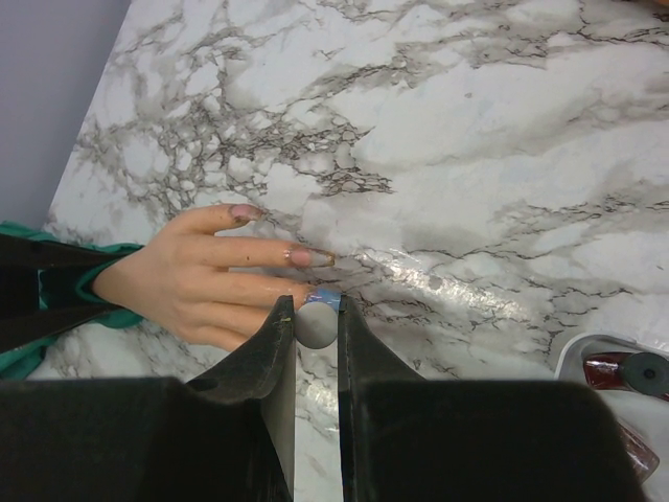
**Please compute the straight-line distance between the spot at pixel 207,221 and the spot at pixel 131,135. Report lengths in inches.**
13.9 inches

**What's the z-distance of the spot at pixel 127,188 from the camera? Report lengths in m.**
0.492 metres

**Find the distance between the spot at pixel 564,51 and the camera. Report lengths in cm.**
24.6 centimetres

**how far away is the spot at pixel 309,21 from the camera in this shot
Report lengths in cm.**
38.0 centimetres

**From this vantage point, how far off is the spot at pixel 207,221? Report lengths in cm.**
24.6 centimetres

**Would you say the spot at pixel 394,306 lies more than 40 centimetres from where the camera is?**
no

